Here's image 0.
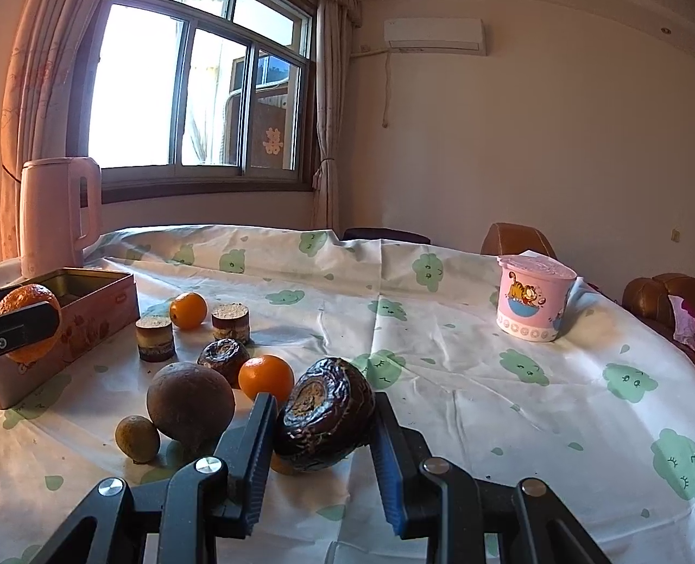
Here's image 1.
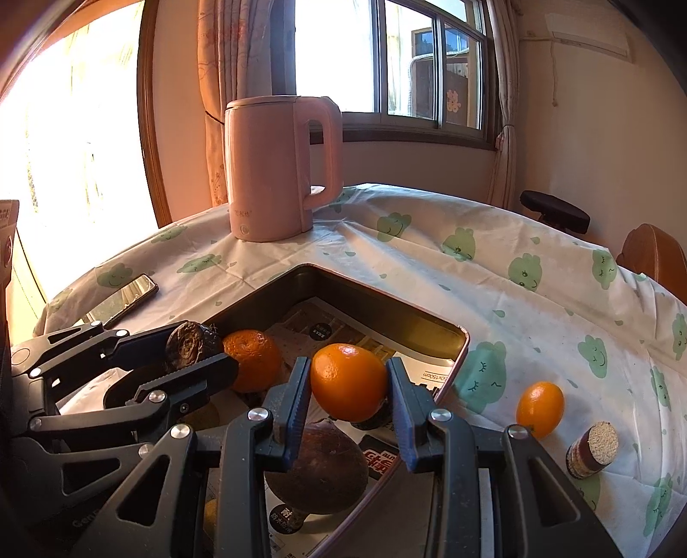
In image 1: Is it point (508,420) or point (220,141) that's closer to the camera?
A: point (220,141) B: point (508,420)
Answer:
B: point (508,420)
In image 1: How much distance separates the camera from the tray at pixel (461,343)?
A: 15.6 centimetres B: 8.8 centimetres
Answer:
A: 15.6 centimetres
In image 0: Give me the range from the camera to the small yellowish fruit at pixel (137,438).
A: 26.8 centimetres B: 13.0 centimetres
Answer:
B: 13.0 centimetres
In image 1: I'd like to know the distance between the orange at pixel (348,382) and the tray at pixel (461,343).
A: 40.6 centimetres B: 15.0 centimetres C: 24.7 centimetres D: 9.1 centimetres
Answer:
D: 9.1 centimetres
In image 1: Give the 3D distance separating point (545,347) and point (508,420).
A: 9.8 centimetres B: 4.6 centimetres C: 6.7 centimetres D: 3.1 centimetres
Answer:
A: 9.8 centimetres
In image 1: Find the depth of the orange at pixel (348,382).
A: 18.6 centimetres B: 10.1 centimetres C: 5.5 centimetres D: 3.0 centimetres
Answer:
B: 10.1 centimetres
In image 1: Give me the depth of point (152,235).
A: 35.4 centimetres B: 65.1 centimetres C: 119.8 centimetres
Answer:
A: 35.4 centimetres
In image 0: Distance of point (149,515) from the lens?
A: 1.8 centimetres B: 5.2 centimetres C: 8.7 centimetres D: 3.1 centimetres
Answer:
B: 5.2 centimetres
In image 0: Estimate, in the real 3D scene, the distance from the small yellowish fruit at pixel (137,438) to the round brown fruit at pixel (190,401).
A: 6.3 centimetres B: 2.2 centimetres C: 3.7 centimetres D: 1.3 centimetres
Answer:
C: 3.7 centimetres
